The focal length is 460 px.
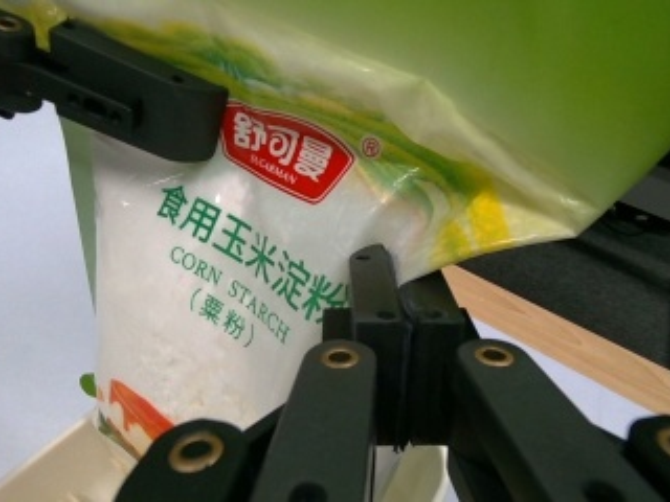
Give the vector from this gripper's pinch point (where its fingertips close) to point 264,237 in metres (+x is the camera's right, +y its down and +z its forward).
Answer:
(-0.030, -0.010, 0.005)

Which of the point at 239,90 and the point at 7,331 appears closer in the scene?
the point at 239,90

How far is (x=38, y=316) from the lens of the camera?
303 millimetres

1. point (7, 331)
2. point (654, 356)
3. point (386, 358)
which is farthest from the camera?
point (654, 356)

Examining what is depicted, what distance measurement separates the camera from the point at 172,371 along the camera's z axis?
0.146 meters

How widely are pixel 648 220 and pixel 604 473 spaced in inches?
82.44

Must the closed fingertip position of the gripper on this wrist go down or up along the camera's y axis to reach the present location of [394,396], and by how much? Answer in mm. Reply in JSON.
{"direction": "down", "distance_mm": 18}

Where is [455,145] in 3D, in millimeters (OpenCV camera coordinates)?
(23, -20, 85)

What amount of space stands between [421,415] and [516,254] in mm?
1585

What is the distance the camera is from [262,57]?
0.089m

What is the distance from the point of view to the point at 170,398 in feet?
0.498

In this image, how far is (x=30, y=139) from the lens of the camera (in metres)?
0.461

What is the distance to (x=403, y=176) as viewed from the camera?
96 mm

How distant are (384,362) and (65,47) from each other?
0.331ft

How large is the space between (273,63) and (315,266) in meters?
0.046

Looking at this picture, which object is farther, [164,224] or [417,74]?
[164,224]

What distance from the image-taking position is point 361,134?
0.095 m

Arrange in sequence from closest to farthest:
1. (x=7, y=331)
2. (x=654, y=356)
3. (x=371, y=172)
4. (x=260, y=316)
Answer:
(x=371, y=172) < (x=260, y=316) < (x=7, y=331) < (x=654, y=356)

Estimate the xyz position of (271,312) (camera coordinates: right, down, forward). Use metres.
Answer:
(-0.017, 0.016, 0.121)

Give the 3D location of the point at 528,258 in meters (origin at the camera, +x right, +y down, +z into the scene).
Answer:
(0.664, 0.025, 1.537)

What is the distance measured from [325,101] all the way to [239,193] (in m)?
0.038

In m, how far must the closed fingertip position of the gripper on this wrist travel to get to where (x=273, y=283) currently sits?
0.029

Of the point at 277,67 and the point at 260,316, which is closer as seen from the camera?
the point at 277,67

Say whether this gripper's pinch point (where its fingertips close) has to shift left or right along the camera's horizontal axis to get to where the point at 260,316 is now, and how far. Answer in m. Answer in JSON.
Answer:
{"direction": "left", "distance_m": 0.032}

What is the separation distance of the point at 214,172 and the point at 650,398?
37.7cm

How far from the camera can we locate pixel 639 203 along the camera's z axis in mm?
1432

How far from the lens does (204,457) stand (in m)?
0.052
